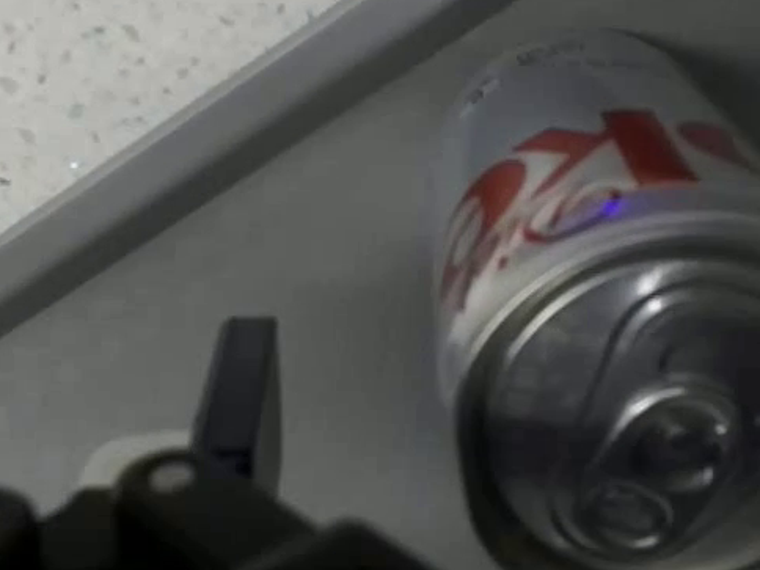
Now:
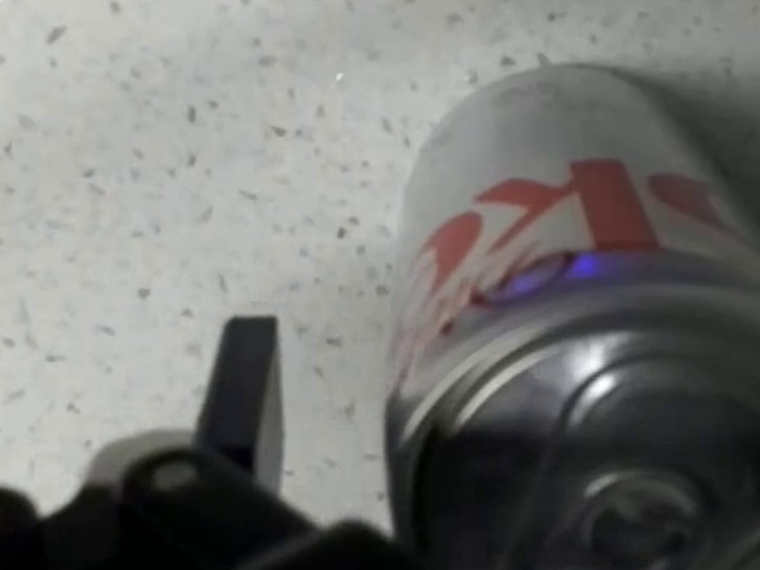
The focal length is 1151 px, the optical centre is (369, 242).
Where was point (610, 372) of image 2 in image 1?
moved
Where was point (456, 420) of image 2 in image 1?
moved
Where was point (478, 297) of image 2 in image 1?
moved
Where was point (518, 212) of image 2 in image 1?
moved
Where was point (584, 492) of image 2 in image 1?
moved
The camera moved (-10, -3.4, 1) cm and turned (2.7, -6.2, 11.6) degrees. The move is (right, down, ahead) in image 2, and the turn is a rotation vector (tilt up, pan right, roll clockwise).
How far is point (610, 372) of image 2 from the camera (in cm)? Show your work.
In image 1: it moved, so can't triangulate
Depth ≈ 13.2 cm
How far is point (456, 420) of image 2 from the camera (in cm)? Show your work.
In image 1: it moved, so can't triangulate
Depth ≈ 13.6 cm
